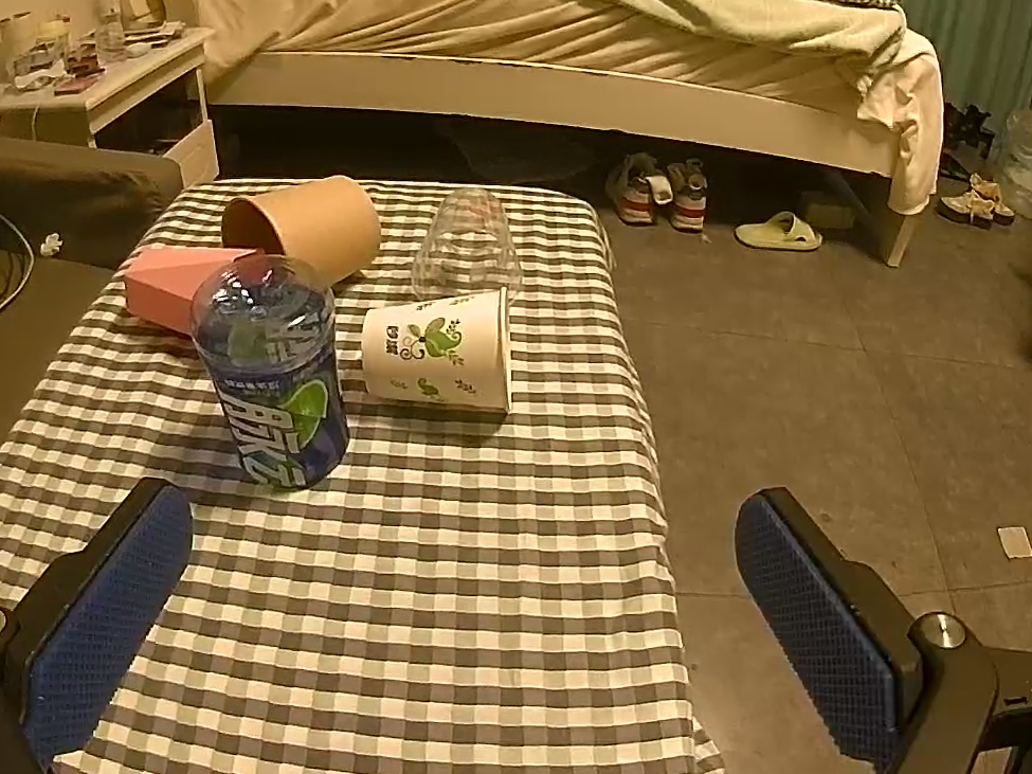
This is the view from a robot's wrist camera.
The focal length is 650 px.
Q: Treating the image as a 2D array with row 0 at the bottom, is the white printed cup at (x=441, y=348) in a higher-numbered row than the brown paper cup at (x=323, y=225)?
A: no
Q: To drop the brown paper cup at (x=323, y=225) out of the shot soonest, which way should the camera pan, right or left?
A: right
